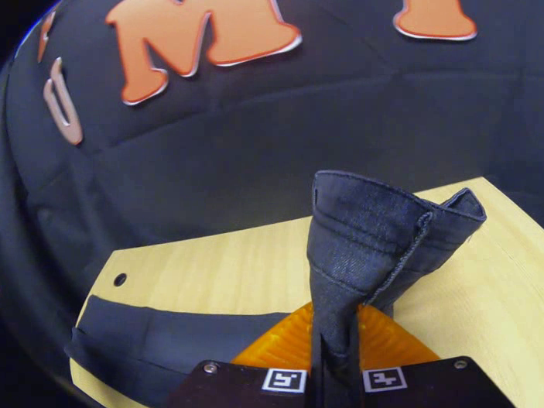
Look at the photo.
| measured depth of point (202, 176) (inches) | 20.0 |
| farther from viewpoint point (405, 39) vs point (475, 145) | point (475, 145) |
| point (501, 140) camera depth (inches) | 14.1 |
